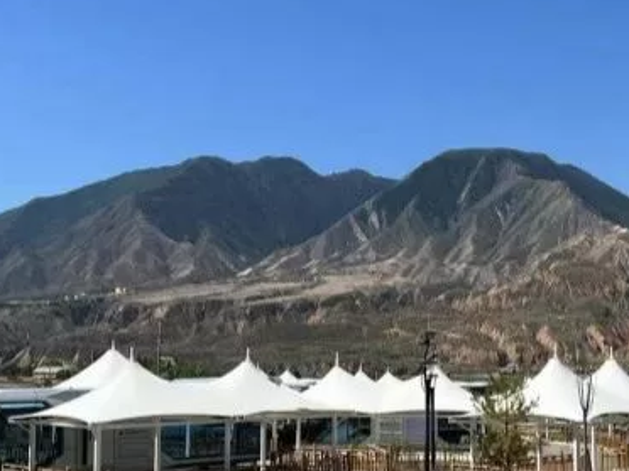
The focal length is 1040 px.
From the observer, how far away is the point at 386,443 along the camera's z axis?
119 feet

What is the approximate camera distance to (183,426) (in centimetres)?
3097

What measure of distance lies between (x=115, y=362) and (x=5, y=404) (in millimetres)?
4064

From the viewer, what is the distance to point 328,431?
3941 centimetres

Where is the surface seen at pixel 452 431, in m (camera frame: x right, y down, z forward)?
(5.17, 7.40, 38.36)

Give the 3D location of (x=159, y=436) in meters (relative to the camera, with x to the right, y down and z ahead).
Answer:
(-4.04, 5.32, 27.55)

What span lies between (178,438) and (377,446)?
7.10m

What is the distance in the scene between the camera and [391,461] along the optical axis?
101 feet

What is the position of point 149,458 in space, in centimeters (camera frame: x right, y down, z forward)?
(-464, 635, 2967)

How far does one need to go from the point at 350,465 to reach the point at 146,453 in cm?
587

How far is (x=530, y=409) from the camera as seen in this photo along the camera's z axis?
26764 millimetres

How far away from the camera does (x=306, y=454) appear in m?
32.2

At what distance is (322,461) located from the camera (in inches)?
1183

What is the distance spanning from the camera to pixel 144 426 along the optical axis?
1110 inches

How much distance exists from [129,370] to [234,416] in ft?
10.4

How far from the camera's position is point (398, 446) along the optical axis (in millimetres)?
32749

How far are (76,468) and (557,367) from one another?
14.2 m
